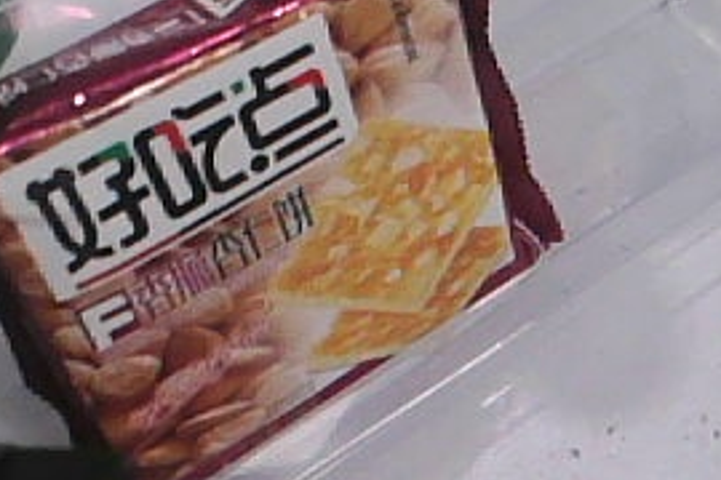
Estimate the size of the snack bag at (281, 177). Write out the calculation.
True size ≈ 13.4 cm
Opposite edges: (8, 334), (492, 57)
Size in pixels = √((492 − 8)² + (334 − 57)²) = 558 px
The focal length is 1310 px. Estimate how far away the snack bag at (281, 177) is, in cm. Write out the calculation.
Distance from the camera = focal length × true size ÷ size in pixels = 1310 × 13.4 ÷ 558 = 31.5 cm
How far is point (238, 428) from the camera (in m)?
0.340
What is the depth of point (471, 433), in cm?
37.5
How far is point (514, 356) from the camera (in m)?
0.388
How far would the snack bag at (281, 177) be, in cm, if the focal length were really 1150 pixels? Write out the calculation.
Distance from the camera = focal length × true size ÷ size in pixels = 1150 × 13.4 ÷ 558 = 27.6 cm
